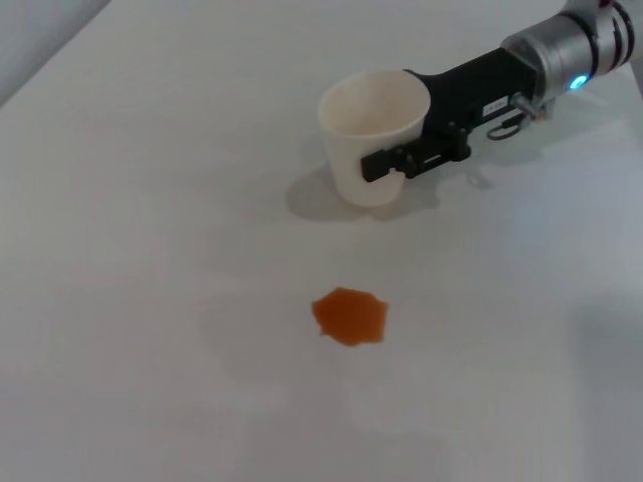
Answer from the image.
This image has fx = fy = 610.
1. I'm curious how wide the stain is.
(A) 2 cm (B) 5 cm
B
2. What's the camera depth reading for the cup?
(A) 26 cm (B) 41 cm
B
